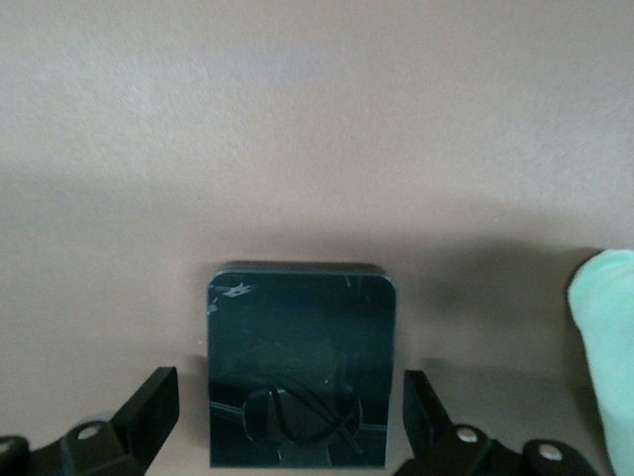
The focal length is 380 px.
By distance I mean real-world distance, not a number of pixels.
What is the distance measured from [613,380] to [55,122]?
226 millimetres

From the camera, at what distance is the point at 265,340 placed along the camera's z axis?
14.3 centimetres

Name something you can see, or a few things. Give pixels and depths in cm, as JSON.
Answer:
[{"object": "black phone", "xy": [301, 362], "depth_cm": 14.5}, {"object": "green plush dinosaur", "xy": [609, 347], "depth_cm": 13.6}]

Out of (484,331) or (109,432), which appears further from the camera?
(484,331)

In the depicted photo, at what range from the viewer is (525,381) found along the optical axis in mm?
166

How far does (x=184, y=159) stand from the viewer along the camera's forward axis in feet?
0.489

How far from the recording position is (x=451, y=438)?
10.3cm

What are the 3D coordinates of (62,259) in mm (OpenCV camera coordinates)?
(-103, 8, 153)

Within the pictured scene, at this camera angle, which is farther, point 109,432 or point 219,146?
point 219,146

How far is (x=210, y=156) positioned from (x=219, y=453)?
116mm

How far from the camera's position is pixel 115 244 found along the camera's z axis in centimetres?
15.3

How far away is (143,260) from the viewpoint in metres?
0.154

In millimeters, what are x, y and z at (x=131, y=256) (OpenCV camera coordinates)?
(-76, 7, 153)

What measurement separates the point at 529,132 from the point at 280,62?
102 millimetres

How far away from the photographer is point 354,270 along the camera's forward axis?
0.146m

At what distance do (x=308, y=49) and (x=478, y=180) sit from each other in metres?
0.084

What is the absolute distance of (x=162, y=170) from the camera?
0.490 feet

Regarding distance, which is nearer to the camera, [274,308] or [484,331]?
[274,308]
